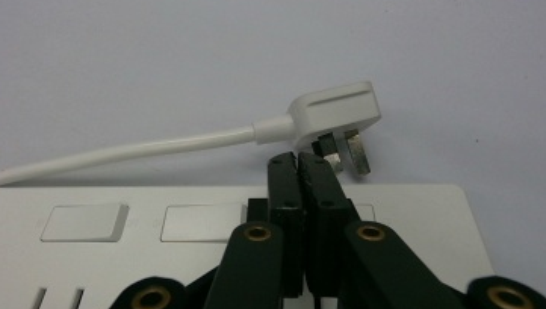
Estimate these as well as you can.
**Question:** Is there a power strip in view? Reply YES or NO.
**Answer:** YES

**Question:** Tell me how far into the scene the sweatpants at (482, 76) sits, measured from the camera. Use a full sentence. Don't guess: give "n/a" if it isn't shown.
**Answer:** n/a

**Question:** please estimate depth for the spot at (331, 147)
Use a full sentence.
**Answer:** The depth at the spot at (331, 147) is 13.9 cm.

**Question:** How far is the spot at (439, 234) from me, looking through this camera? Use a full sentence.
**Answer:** Measured from the camera, the spot at (439, 234) is 10.9 cm away.

